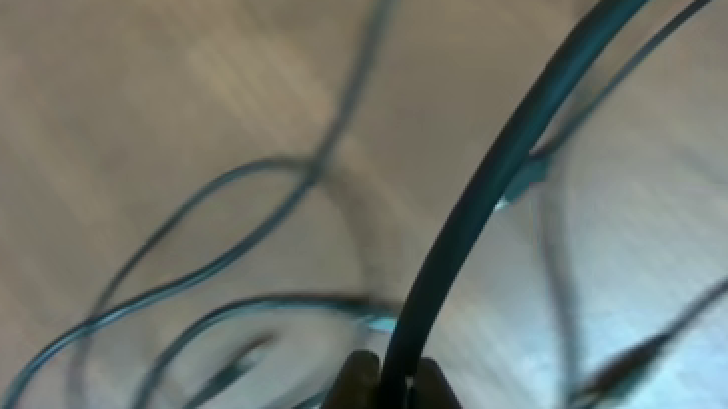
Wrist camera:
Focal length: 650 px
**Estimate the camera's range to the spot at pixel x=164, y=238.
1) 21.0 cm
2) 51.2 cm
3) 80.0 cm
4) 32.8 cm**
4

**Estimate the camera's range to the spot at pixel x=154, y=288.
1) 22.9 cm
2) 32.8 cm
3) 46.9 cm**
2

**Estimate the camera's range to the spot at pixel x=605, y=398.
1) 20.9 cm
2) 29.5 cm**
2

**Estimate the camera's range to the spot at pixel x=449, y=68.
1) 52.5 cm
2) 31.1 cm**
2

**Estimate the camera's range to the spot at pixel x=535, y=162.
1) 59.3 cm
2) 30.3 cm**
2

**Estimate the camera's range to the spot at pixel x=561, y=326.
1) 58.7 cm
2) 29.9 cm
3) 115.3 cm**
2

